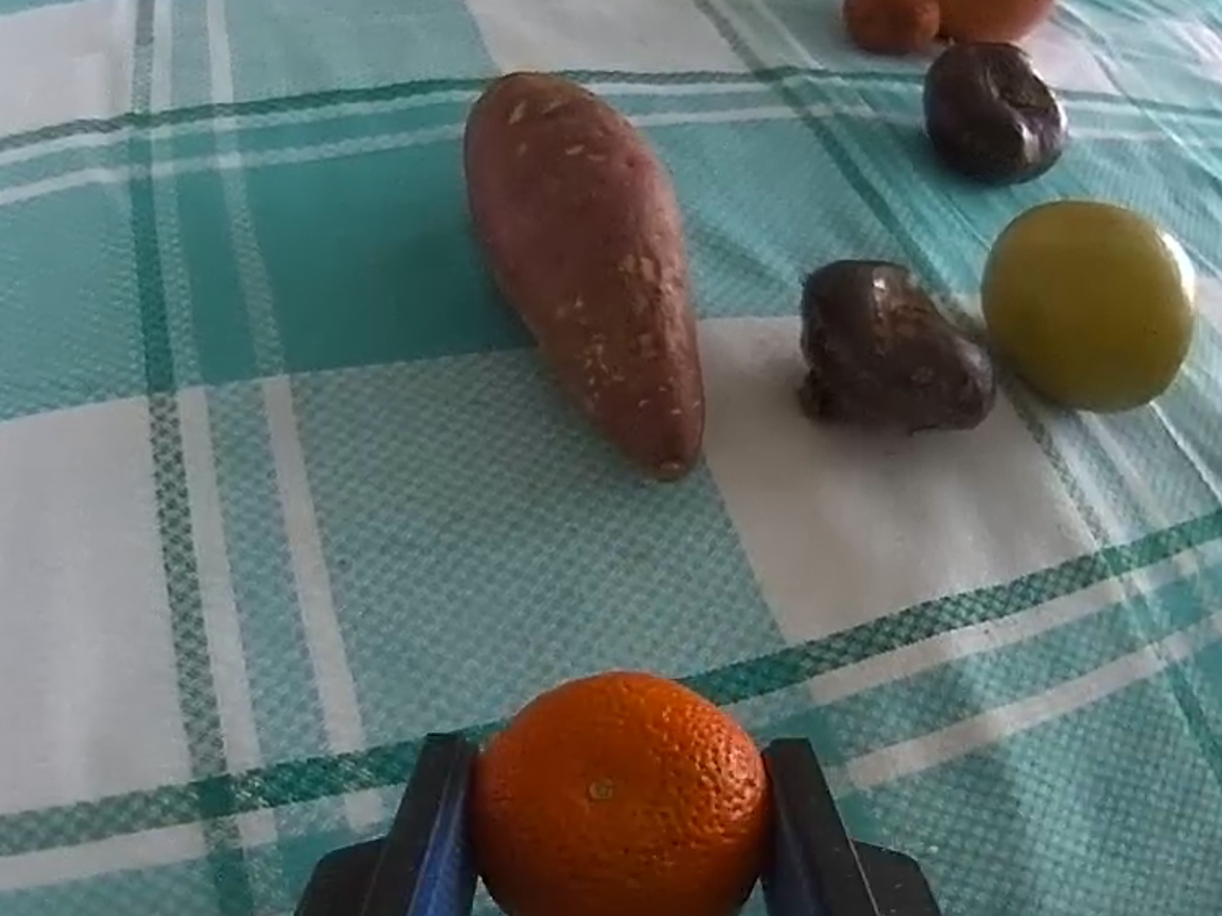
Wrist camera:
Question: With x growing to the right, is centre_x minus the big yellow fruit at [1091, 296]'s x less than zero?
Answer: yes

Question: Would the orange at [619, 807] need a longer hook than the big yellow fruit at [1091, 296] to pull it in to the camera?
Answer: no

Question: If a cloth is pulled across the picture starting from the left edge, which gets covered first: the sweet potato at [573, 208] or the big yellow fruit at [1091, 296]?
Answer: the sweet potato

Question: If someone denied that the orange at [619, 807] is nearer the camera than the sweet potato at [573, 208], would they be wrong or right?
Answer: wrong

